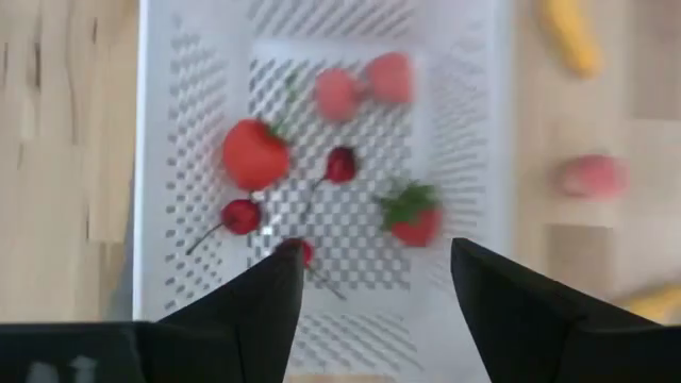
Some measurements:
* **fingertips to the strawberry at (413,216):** 3 in
